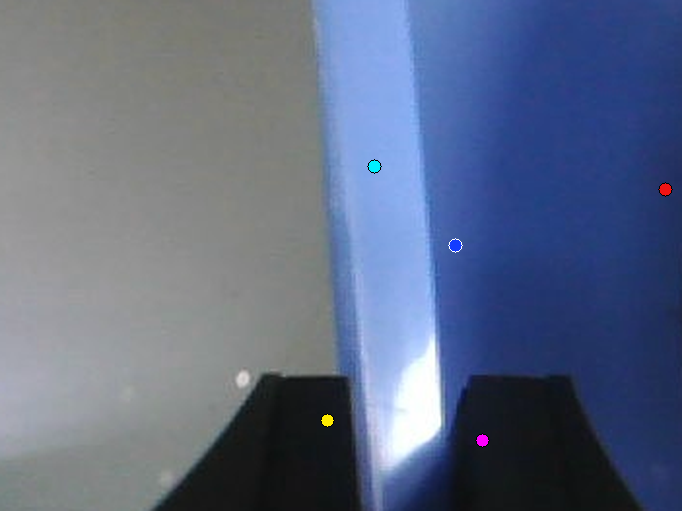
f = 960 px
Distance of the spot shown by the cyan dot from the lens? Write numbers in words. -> One hundred twenty-four millimetres.
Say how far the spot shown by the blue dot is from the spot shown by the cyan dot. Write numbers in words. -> Seventy-five millimetres.
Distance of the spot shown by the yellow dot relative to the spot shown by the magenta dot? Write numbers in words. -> Sixteen millimetres.
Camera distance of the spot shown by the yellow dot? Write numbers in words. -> Ninety-eight millimetres.
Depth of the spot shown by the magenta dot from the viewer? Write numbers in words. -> Ninety-seven millimetres.
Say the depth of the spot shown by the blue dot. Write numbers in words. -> One hundred ninety-six millimetres.
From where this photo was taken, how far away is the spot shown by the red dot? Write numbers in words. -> Two hundred thirty-four millimetres.
